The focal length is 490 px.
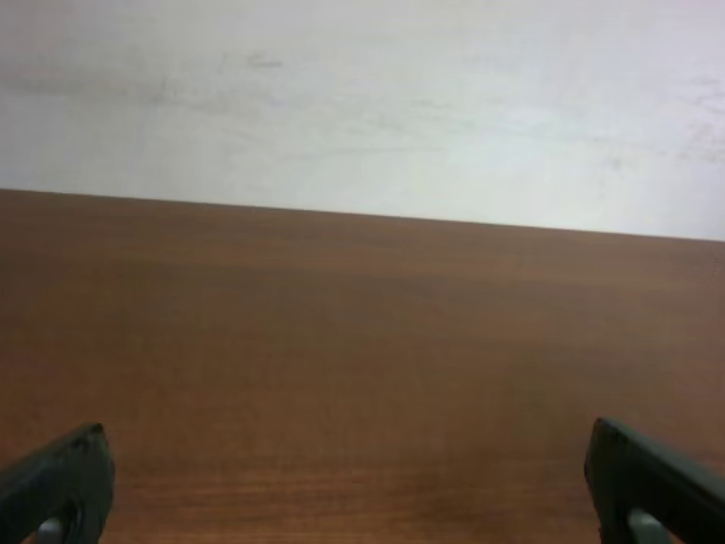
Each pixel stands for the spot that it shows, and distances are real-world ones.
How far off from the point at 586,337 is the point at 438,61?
0.34 metres

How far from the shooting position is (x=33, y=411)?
0.30m

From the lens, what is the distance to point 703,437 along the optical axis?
0.36 m

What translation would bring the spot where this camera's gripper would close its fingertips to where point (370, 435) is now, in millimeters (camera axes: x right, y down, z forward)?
(8, 74, 228)

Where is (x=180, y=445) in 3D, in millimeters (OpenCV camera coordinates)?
(-112, 106, 298)

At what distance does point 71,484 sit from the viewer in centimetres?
8.1

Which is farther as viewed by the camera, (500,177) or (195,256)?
(500,177)

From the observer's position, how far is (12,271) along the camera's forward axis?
0.43 metres

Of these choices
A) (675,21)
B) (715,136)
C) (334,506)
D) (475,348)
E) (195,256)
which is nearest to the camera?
(334,506)

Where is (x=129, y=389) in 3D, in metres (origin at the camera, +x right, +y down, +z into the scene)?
(-0.160, 0.080, 0.331)

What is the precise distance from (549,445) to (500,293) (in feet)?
0.63

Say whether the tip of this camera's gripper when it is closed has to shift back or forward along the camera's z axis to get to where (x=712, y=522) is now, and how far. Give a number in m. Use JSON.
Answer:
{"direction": "back", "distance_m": 0.031}

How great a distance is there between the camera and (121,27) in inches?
19.78

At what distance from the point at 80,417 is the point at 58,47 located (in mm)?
410

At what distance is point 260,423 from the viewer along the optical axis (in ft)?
1.05

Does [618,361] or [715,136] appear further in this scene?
[715,136]

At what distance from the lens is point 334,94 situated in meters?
0.56

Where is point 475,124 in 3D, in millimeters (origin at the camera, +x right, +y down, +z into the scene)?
(135, -177, 591)

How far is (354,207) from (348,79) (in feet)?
0.51

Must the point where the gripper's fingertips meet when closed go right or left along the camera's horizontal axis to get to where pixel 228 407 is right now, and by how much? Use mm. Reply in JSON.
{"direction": "left", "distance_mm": 88}

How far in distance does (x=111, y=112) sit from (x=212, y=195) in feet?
0.47

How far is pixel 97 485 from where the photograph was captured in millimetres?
89

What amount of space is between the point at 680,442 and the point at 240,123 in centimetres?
51.6

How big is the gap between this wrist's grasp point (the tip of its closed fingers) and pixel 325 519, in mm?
203

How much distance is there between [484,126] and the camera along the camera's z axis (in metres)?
0.59

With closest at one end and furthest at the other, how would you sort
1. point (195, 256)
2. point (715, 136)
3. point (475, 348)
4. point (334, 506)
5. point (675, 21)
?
point (334, 506), point (475, 348), point (195, 256), point (675, 21), point (715, 136)

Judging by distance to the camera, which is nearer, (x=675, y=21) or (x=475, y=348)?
(x=475, y=348)
